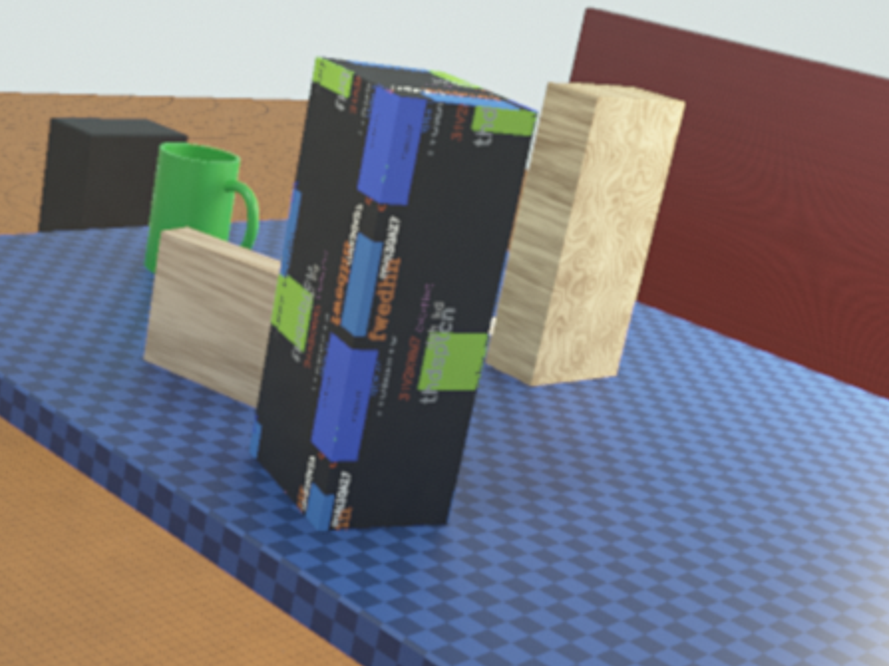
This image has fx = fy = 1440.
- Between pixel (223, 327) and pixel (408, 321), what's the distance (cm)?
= 22.9
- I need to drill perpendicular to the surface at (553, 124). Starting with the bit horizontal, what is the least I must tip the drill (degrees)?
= 0
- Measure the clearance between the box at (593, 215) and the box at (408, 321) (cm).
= 22.8
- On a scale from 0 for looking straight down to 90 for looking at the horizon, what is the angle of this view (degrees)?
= 73
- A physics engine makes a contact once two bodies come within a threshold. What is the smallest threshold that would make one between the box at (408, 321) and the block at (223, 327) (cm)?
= 6.7
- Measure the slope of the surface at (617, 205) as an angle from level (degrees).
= 90
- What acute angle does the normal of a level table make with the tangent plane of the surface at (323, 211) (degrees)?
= 0
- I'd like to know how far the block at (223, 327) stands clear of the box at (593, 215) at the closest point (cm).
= 22.5
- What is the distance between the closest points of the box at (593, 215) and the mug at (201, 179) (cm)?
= 21.7
